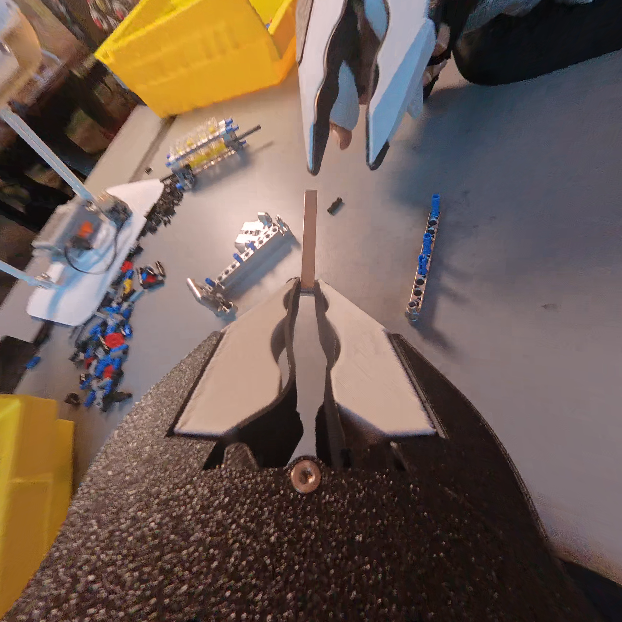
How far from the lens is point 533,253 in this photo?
15.8cm

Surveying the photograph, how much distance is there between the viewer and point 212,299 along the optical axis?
201 millimetres

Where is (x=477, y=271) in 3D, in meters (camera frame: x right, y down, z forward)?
(0.106, -0.025, 0.166)

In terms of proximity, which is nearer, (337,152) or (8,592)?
(8,592)

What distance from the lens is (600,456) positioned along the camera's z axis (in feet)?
0.377

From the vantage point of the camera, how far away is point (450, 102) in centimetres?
23.2

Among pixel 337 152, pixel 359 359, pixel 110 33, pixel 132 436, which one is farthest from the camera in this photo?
pixel 110 33

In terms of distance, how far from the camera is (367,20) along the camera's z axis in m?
0.167

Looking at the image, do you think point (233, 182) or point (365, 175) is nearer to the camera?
point (365, 175)

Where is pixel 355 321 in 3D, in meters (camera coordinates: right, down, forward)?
(0.018, 0.004, 0.103)

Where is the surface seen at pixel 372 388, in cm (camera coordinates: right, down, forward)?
(1.8, 2.2, 7.6)

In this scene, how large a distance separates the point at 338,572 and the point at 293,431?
0.133 metres

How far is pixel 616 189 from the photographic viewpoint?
0.510 ft

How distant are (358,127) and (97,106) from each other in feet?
7.003

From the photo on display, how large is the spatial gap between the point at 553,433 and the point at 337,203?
207 millimetres

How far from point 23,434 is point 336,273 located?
0.860 ft

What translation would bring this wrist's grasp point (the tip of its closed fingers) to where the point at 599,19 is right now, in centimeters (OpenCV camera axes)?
(20.8, -19.5, 3.5)

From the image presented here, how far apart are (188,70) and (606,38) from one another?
0.459m

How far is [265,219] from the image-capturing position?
0.242 m

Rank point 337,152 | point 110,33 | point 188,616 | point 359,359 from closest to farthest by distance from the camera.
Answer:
point 188,616
point 359,359
point 337,152
point 110,33

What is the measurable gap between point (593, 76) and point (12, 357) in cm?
64.2

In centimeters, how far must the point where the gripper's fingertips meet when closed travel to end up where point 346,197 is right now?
12.2

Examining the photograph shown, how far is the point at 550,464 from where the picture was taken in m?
0.120

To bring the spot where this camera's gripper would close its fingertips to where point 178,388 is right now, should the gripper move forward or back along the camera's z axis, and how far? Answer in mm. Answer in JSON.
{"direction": "back", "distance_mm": 78}

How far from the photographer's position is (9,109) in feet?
0.911

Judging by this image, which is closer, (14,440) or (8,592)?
(8,592)

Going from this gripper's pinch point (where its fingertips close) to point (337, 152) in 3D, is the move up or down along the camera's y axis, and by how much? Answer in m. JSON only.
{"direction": "up", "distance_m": 0.144}
